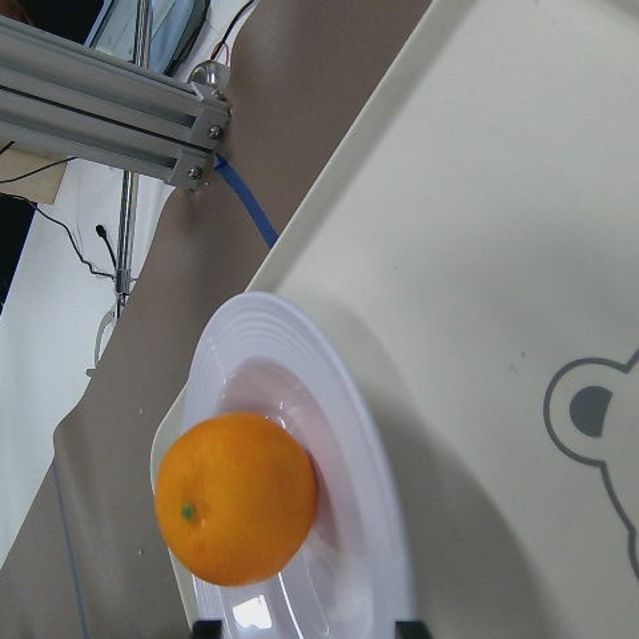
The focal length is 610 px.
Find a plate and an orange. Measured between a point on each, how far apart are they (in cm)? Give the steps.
Plate: pixel (354, 591), depth ≈ 24.6 cm
Orange: pixel (236, 489), depth ≈ 23.5 cm
Offset across the image ≈ 6.5 cm
Depth offset = 24.6 - 23.5 = 1.1 cm
Distance = √(offset across the image² + depth offset²) = √(6.5² + 1.1²) = 6.6 cm
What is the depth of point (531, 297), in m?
0.228
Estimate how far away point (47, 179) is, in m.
1.097
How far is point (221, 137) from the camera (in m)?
0.429
